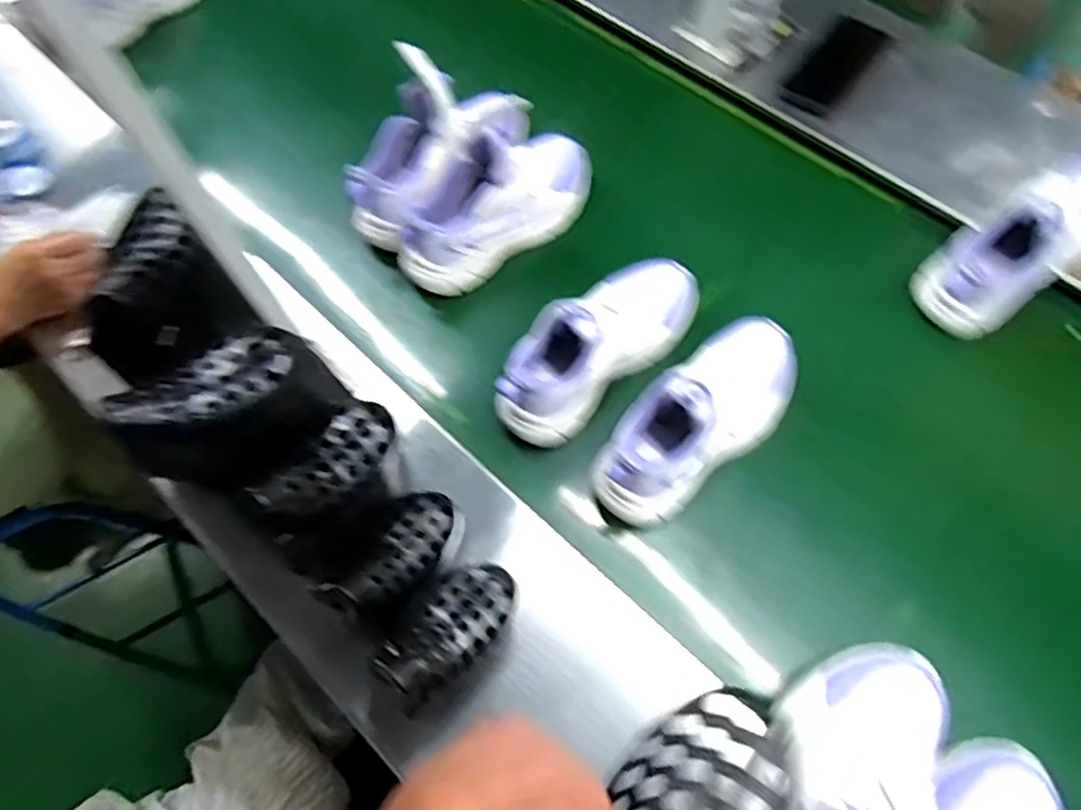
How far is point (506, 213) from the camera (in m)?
0.73
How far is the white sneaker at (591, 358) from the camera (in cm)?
69.5
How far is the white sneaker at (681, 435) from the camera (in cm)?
66.4
